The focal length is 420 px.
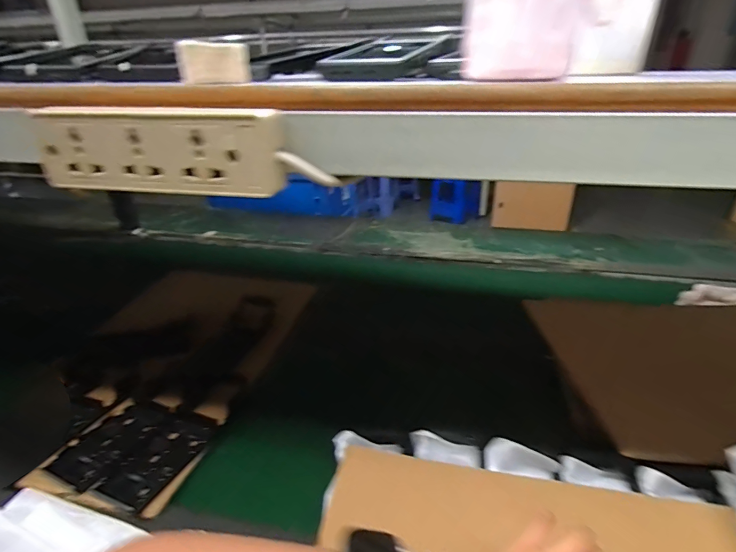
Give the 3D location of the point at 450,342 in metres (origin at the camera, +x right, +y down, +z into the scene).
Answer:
(0.195, 0.157, 0.986)

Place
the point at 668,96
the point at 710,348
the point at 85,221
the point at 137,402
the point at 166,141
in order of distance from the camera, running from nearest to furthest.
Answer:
the point at 668,96 → the point at 166,141 → the point at 137,402 → the point at 710,348 → the point at 85,221

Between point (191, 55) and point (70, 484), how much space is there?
0.536 meters

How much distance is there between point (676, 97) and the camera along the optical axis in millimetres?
230

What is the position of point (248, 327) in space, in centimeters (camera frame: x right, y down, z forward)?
(-24.1, 10.5, 84.4)

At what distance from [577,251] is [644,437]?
52.9cm

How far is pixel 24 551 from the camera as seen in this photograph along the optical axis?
0.371 m

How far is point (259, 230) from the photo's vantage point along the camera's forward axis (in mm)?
1416

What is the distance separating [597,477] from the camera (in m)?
0.470

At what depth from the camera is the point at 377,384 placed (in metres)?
0.929

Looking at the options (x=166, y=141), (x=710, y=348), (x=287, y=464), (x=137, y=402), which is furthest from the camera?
(x=710, y=348)

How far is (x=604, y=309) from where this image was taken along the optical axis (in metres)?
1.010

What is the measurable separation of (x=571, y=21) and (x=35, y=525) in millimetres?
601

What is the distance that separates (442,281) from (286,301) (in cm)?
38.3

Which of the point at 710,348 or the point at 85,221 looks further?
the point at 85,221

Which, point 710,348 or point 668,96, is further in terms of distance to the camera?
point 710,348

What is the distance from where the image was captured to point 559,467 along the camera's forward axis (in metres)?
0.476

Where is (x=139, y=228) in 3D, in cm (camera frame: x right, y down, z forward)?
(-82.1, -17.2, 149.7)

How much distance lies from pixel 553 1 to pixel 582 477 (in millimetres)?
468

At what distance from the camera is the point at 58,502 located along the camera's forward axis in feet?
1.356

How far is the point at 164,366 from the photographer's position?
0.717 meters

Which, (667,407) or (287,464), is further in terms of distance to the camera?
(667,407)
